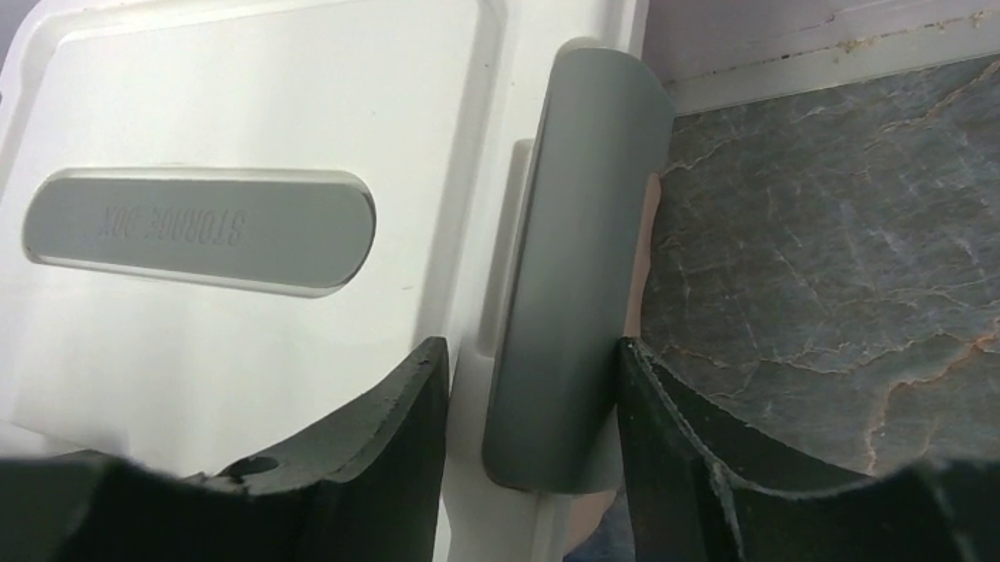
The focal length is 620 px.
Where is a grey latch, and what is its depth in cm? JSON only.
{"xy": [550, 449], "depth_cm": 13.0}
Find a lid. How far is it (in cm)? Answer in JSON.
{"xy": [311, 73], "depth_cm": 19.3}
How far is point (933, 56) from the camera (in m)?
0.268
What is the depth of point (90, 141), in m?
0.235
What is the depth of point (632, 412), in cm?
12.4
